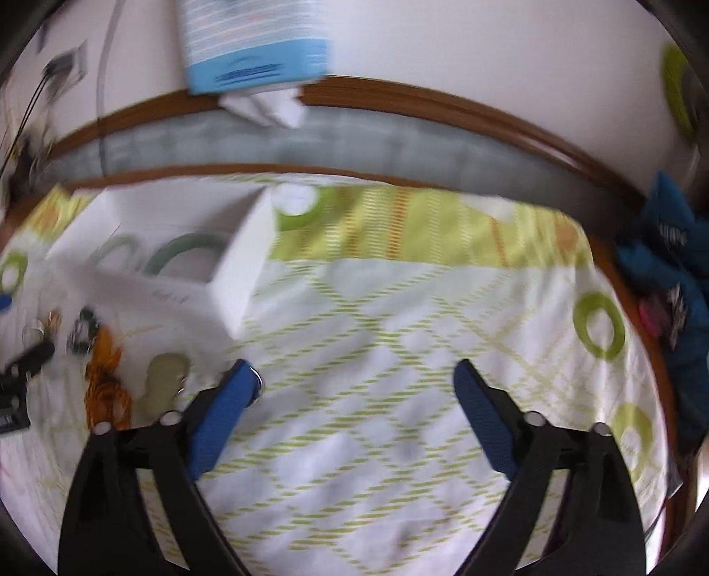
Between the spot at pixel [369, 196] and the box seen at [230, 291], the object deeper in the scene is the spot at pixel [369, 196].
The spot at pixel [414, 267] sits 190 mm from the camera.
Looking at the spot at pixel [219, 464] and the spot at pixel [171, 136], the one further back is the spot at pixel [171, 136].
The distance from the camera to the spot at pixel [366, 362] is 142 mm.
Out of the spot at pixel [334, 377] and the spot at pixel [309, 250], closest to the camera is the spot at pixel [334, 377].
